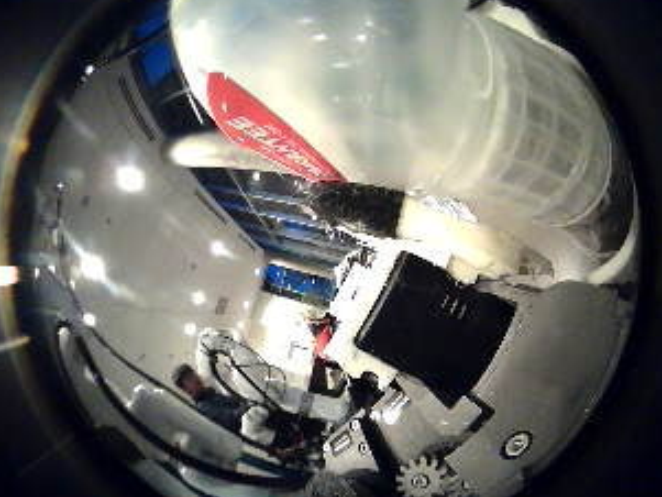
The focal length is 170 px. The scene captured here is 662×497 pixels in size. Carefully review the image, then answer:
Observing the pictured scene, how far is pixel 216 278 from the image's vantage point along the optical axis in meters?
4.146

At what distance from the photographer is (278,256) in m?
6.427

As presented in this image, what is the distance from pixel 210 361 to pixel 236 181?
3.778m

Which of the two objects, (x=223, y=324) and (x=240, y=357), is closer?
(x=240, y=357)

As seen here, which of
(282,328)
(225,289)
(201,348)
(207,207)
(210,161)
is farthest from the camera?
(282,328)

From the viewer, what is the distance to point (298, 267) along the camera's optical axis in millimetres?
6172

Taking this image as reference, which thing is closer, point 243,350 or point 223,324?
point 243,350

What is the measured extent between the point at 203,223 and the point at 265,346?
4791 mm

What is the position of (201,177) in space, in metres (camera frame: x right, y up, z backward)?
(-3.437, 1.855, -3.492)

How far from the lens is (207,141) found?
1698 mm

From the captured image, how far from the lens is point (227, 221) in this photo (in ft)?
14.068

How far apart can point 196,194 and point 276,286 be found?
4772 millimetres

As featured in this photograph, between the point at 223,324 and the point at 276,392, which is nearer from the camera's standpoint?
the point at 276,392

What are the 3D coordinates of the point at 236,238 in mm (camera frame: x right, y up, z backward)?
(-2984, 302, -4859)

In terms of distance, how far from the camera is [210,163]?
1951mm

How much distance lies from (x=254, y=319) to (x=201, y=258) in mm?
3580

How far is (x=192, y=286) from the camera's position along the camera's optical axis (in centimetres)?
331.4

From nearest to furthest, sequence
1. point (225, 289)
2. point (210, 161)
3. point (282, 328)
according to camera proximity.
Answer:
point (210, 161) → point (225, 289) → point (282, 328)

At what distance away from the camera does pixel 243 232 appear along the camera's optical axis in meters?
4.990

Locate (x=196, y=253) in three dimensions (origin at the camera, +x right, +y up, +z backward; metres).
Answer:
(-3.277, -0.146, -3.414)

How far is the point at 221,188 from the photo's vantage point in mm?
3737

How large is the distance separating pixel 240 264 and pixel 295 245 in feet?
6.565

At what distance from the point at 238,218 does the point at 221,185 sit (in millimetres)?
1389
